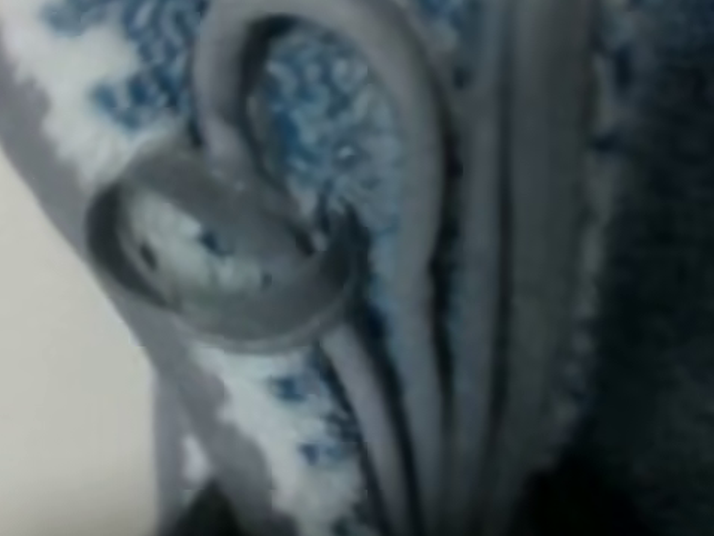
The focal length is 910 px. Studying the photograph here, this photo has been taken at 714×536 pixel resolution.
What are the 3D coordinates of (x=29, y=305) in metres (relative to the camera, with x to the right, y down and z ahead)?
(-0.042, 0.005, 0.119)

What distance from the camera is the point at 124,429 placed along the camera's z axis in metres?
0.124

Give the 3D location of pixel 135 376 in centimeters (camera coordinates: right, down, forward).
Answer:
(-3.0, 1.5, 12.2)

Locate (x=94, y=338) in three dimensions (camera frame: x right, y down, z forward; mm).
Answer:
(-35, 9, 121)

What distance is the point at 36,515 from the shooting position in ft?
0.422

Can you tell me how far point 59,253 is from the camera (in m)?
0.116

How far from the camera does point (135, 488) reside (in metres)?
0.127

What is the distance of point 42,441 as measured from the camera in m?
0.125

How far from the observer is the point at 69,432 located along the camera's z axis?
0.411 feet

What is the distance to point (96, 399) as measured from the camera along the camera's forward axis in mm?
123

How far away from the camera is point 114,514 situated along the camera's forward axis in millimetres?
129

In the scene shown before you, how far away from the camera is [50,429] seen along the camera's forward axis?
12.5 cm
